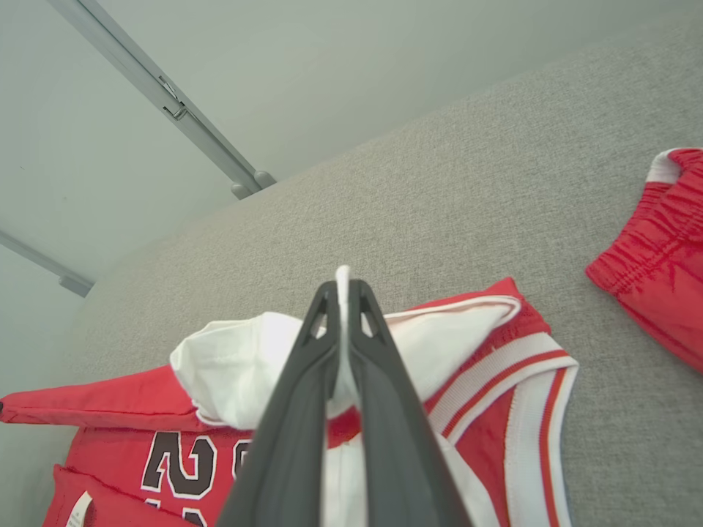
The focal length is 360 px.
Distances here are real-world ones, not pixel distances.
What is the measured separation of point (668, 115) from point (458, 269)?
0.144m

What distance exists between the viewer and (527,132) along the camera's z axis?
0.257 m

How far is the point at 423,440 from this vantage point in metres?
0.061

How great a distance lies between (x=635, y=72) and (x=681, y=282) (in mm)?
174

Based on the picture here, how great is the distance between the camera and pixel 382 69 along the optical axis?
0.575 metres

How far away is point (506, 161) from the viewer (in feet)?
0.827

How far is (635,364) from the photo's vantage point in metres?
0.155

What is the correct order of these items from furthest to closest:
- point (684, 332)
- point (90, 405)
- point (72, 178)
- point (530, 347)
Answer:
point (72, 178), point (90, 405), point (530, 347), point (684, 332)

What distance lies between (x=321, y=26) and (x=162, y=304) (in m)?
0.455

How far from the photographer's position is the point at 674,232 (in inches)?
5.85

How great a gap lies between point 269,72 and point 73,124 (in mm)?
412

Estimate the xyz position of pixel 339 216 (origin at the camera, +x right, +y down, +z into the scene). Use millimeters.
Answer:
(-11, -41, 314)

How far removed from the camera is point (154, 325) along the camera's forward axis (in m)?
0.397

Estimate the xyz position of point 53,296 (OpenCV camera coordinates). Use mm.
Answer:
(-978, 108, 1107)

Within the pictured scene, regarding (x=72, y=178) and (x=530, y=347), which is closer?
(x=530, y=347)

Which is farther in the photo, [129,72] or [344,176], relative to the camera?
[129,72]

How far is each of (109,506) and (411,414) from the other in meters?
0.316

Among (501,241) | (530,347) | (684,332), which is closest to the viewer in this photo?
(684,332)

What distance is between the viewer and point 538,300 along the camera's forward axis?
0.188 metres

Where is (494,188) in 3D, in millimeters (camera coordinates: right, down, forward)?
(94, -50, 242)

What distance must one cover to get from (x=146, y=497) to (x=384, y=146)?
35.2cm

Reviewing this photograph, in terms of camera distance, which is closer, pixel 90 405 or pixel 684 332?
pixel 684 332

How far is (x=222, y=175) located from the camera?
0.761 metres
